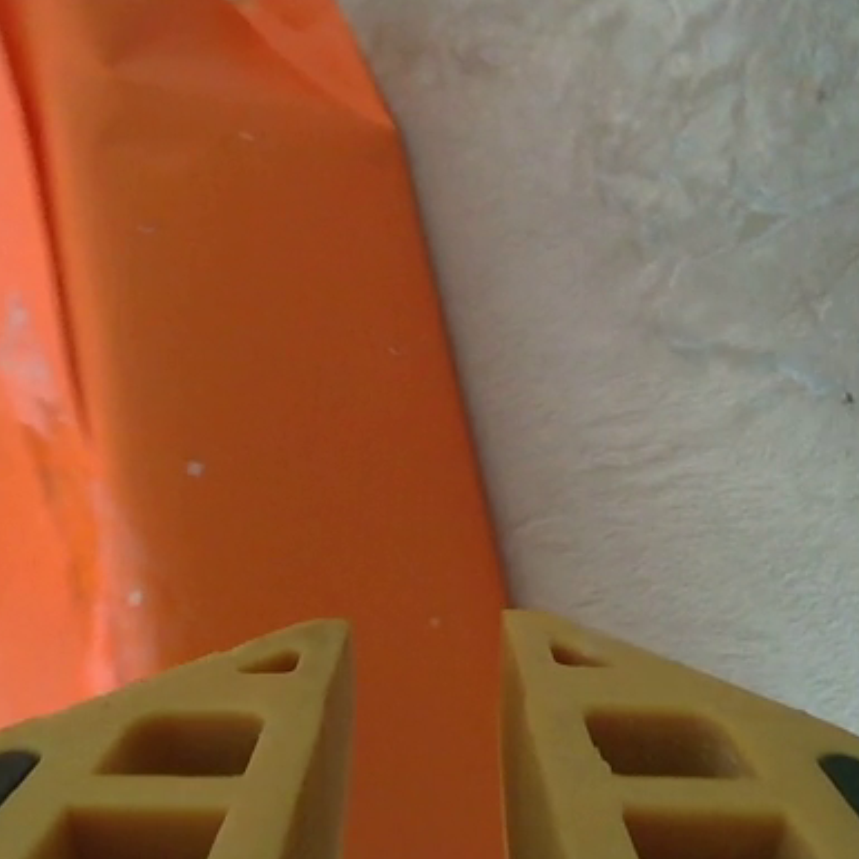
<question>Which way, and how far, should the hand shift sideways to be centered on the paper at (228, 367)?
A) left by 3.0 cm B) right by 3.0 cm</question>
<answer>A</answer>
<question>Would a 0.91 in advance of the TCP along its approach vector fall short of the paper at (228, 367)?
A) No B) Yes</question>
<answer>B</answer>
